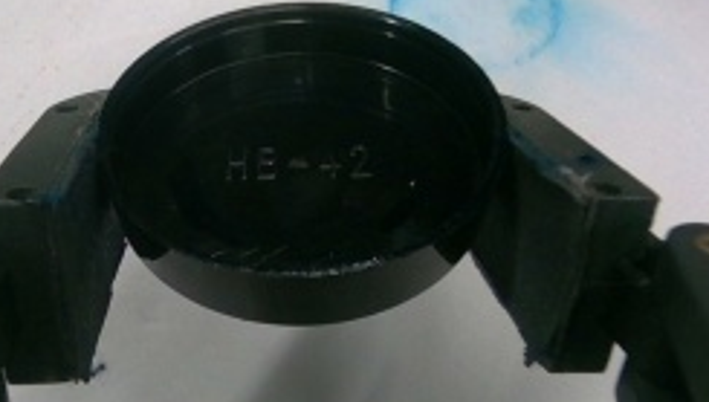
point x=337, y=241 range from camera: 10 cm
point x=487, y=310 to point x=580, y=163 dist: 6 cm
farther of point x=504, y=229 and point x=487, y=310: point x=487, y=310
camera-to-point x=206, y=4 distance: 18 cm
